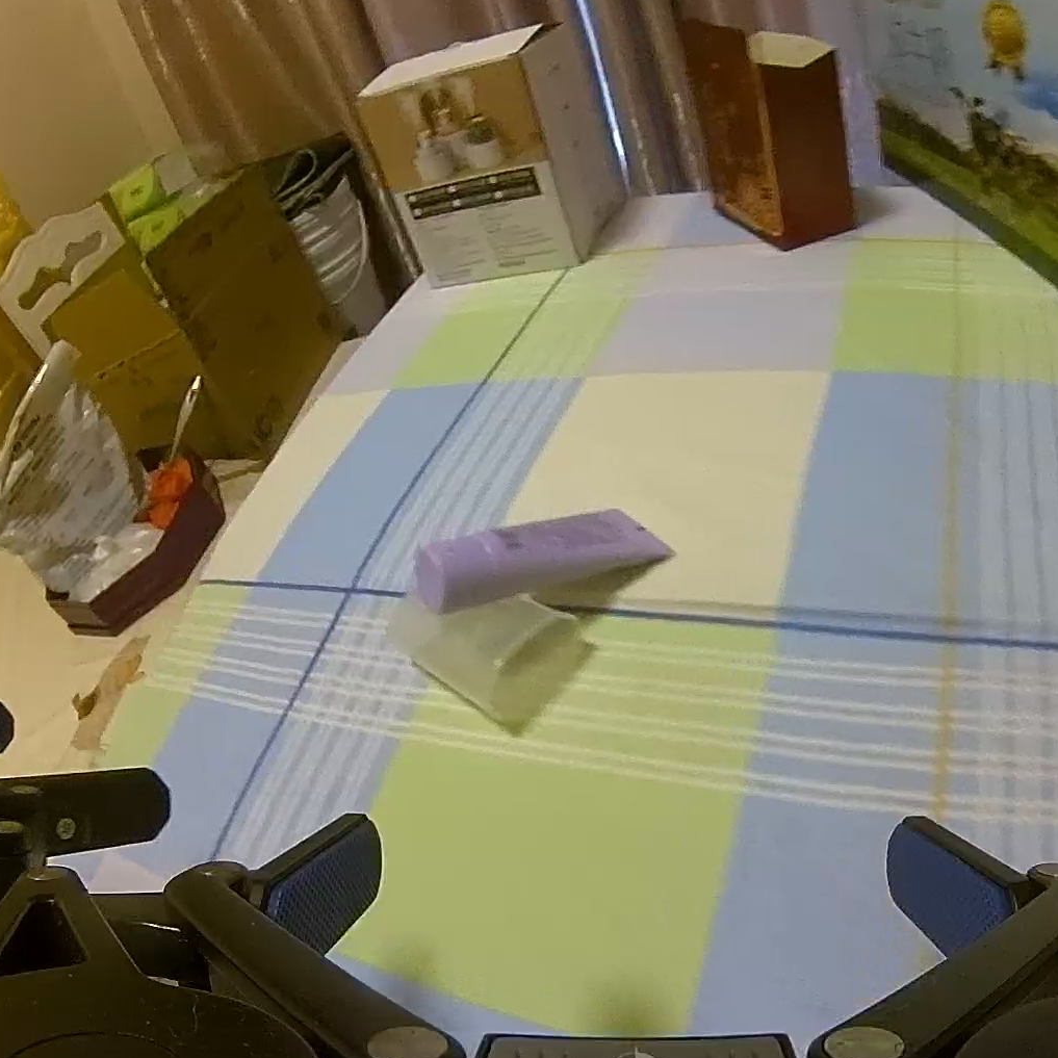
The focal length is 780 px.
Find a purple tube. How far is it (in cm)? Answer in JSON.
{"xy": [466, 570], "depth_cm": 28.8}
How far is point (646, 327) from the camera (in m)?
0.465
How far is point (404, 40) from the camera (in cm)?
109.1
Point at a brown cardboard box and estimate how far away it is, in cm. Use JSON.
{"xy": [767, 92], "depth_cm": 39.7}
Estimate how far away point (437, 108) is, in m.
0.441
